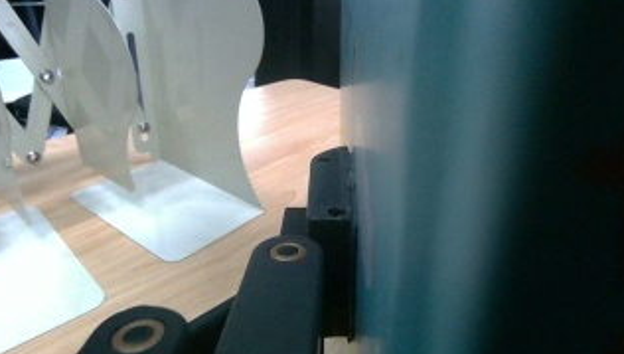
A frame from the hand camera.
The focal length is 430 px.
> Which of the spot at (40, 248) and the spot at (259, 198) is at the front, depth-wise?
spot at (40, 248)
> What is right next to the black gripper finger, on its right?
A blurry teal object
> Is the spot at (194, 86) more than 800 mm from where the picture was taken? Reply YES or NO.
NO
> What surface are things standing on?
They are on a light wood-look tabletop.
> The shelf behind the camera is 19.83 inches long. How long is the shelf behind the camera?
19.83 inches
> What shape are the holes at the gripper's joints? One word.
Round
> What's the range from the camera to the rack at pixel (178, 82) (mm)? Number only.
347
